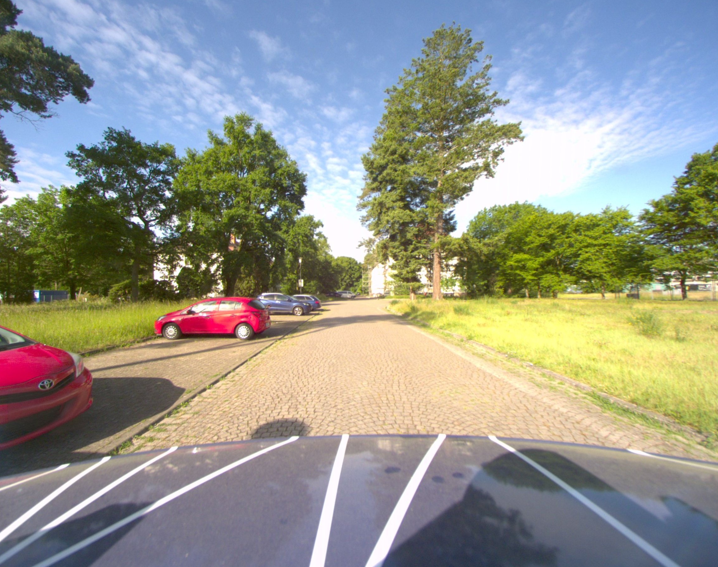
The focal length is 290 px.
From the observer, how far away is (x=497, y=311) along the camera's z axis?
57.1 ft

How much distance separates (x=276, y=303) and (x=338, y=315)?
14.4ft

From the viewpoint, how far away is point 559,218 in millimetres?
34401

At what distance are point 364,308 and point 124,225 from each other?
887 inches

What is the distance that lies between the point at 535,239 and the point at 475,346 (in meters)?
32.5

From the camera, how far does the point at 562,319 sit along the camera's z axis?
14176mm

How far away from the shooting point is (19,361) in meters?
3.20

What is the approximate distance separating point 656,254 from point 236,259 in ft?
136

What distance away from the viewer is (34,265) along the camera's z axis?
37040 mm

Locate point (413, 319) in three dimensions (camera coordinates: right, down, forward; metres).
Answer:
(3.07, 2.09, 16.63)

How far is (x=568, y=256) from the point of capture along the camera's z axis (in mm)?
34497

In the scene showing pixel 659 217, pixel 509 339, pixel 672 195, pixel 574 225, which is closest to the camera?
pixel 509 339

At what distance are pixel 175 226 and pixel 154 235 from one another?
2.65m

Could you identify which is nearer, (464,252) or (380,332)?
(380,332)

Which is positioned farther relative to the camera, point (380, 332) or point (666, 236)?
point (666, 236)

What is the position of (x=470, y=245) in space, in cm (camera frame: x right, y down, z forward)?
(978, -331, 2596)

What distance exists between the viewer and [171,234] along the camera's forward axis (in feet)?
94.7

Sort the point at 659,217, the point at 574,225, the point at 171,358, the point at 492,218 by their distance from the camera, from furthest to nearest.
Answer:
the point at 492,218 > the point at 574,225 > the point at 659,217 > the point at 171,358

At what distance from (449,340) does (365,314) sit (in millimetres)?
10331

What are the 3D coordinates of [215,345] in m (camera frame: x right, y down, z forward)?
(-4.82, 2.08, 9.28)

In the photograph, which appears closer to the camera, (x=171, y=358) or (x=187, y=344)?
(x=171, y=358)

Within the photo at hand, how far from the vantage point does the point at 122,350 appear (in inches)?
319

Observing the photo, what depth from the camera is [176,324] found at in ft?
30.8
